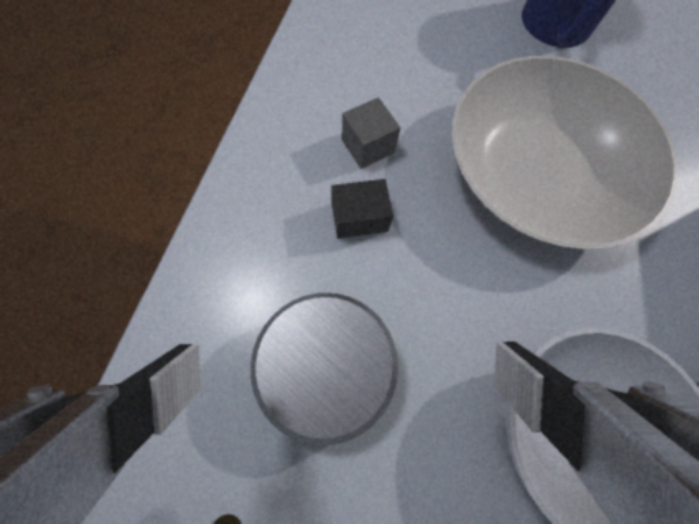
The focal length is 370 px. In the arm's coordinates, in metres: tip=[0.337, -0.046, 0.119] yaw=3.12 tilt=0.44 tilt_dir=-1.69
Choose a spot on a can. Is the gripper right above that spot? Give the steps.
Can: pixel (324, 369)
Going straight down, the gripper lands at: (342, 372)
Error right in the image ≈ -0.011 m
Error up in the image ≈ 0.002 m
Image right, in the arm's axes = (cos(yaw), sin(yaw)) = (cos(3.12), sin(3.12)) = (-1.000, 0.022)
Image up, in the arm's axes = (-sin(yaw), cos(yaw)) = (-0.022, -1.000)
Move = error right × image right + error up × image up = -0.011 × (-1.000, 0.022) + 0.002 × (-0.022, -1.000) = (0.011, -0.002) m
Target = tip + move = (0.337, -0.046) + (0.011, -0.002) = (0.348, -0.048) m
Length of the move = √(0.011² + (-0.002)²) = 0.011 m
Lined up (within 0.02 m)? 0.011 < 0.02, so yes
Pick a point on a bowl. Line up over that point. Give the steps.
Bowl: pixel (564, 152)
Going straight down, the gripper lands at: (342, 372)
Error right in the image ≈ 0.179 m
Error up in the image ≈ 0.170 m
Image right, in the arm's axes = (cos(yaw), sin(yaw)) = (cos(3.12), sin(3.12)) = (-1.000, 0.022)
Image up, in the arm's axes = (-sin(yaw), cos(yaw)) = (-0.022, -1.000)
Move = error right × image right + error up × image up = 0.179 × (-1.000, 0.022) + 0.170 × (-0.022, -1.000) = (-0.183, -0.166) m
Target = tip + move = (0.337, -0.046) + (-0.183, -0.166) = (0.154, -0.212) m
Length of the move = √((-0.183)² + (-0.166)²) = 0.247 m
Lined up before the move (within 0.02 m)? 0.247 ≥ 0.02, so no
